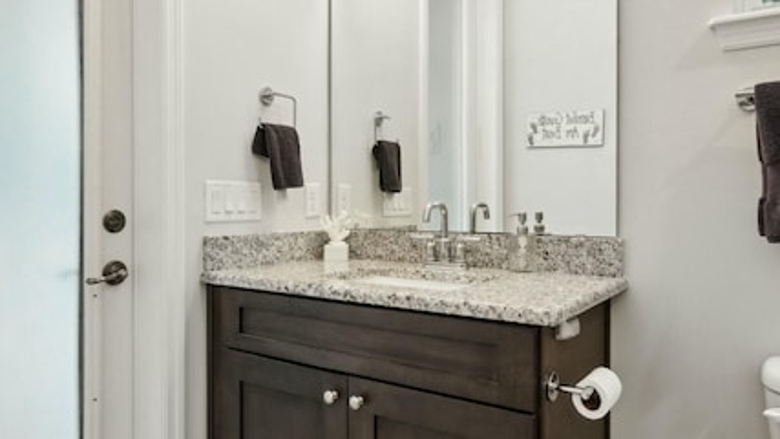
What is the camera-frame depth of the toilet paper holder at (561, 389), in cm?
113.7
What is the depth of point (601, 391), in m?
1.13
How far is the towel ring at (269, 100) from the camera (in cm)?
186.1
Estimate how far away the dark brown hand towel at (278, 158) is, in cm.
181.9
